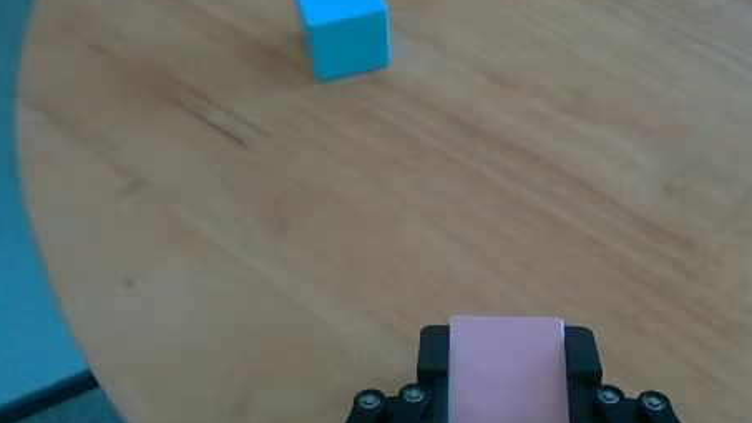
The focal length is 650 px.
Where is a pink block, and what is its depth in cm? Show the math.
Pixel: (508, 400)
Edges: (449, 387), (565, 387)
Span in the image = 565 − 449 = 116 px
True span ≈ 2.8 cm
Distance from the camera = focal length × true span / span in the image = 650 × 2.8 / 116 = 15.7 cm
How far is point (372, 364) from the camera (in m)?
0.194
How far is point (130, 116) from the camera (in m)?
0.241
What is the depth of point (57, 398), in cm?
89.6
